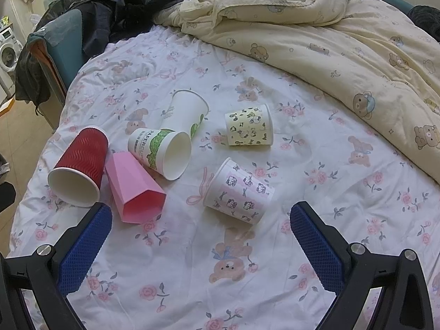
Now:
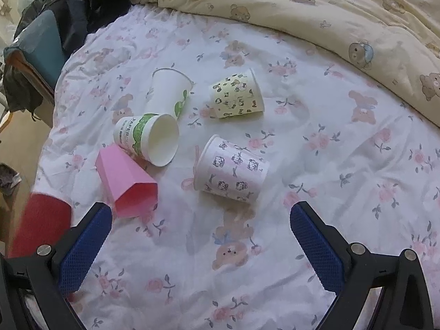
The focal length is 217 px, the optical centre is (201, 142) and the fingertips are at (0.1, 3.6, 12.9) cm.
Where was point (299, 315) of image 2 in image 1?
out of view
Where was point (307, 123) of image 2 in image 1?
[309, 160]
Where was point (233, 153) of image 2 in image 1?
[245, 175]
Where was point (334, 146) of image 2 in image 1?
[331, 183]
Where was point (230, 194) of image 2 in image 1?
[236, 212]
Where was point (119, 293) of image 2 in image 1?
[109, 295]
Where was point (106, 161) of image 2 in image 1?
[119, 166]
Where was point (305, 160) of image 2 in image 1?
[304, 192]
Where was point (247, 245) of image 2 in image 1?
[245, 262]
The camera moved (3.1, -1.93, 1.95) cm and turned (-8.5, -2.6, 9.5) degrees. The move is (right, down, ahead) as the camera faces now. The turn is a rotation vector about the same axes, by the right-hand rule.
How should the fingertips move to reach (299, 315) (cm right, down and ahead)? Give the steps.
In image 1: out of view, so can't triangulate
Depth by eye ≈ 15.2 cm
Right of the camera ≈ 10.1 cm
Down from the camera ≈ 17.9 cm
Offset = (right, down, depth) - fingertips = (10.1, 17.9, 15.2) - (0.1, 3.6, 12.9) = (10.0, 14.3, 2.3) cm
If I closed now, would that point be between the fingertips? no
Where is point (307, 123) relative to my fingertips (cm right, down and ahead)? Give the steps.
In image 1: (309, 160)
Lens distortion: too large to triangulate
Depth by eye ≈ 28.1 cm
Right of the camera ≈ 15.1 cm
Down from the camera ≈ -2.7 cm
Offset = (right, down, depth) - fingertips = (15.1, -2.7, 28.1) - (0.1, 3.6, 12.9) = (15.0, -6.3, 15.2) cm
If I closed now, would that point be between the fingertips? no
